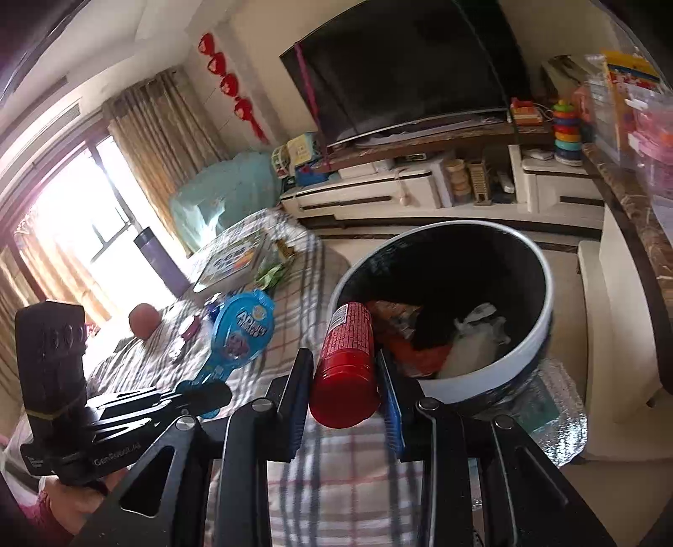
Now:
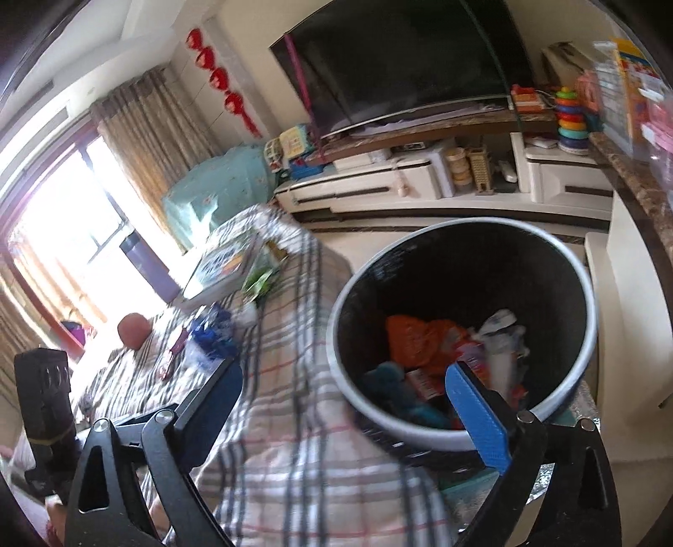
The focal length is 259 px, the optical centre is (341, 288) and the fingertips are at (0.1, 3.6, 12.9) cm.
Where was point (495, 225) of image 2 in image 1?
[477, 226]
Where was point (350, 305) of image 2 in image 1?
[348, 290]
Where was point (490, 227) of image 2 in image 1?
[472, 228]
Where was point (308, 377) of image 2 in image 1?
[310, 349]
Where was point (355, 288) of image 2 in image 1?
[353, 276]
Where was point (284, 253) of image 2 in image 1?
[291, 251]
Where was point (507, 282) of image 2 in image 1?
[490, 277]
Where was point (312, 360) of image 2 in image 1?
[314, 336]
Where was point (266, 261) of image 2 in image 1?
[274, 257]
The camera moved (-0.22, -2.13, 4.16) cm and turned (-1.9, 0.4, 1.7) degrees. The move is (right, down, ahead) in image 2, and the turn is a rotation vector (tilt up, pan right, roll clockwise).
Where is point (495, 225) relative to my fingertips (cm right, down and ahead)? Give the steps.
Same point in image 1: (477, 226)
Lens distortion: too large to triangulate
Estimated depth ≈ 20.6 cm
Right of the camera ≈ 14.4 cm
Down from the camera ≈ -5.9 cm
From the fingertips = (right, down, depth) - fingertips = (14.4, -5.9, 20.6) - (0.1, 3.6, 12.9) = (14.3, -9.5, 7.7) cm
Between the fingers? no
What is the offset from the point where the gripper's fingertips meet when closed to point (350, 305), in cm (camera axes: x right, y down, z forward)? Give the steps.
Same point in image 1: (348, 290)
Lens distortion: small
With the camera's turn undone = (348, 290) rotated by (1.9, -0.4, -1.7) degrees = (346, 281)
Shift in y = 281 - 305 = -24 px
Pixels from centre = 281 - 288 = -7 px
Depth = (focal length * move down - pixels from centre * move ahead) / shift = (259 * (-2.13) - (-7) * 4.16) / (-24) = (-551.67 - (-29.12)) / (-24) = -522.55 / (-24) = 21.8 cm
Right of the camera = (x - centre x) * depth / focal length = (350 - 341) * 21.8 / 259 = 0.8 cm
Down from the camera = (y - centre y) * depth / focal length = (305 - 288) * 21.8 / 259 = 1.4 cm
From the fingertips = (right, down, depth) - fingertips = (0.8, 1.4, 21.8) - (0.1, 3.6, 12.9) = (0.7, -2.2, 8.9) cm
Between the fingers? no
